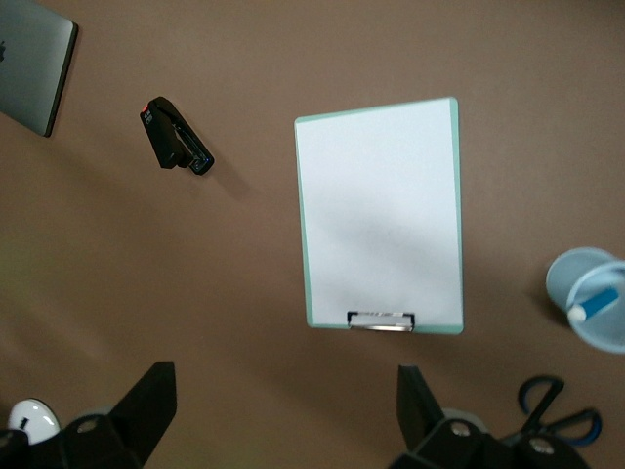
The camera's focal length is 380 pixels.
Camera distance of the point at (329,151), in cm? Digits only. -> 53.6
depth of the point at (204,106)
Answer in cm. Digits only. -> 59.4
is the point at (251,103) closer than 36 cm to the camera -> no
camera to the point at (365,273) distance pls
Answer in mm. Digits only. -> 537
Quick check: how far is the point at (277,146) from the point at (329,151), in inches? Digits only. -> 3.2
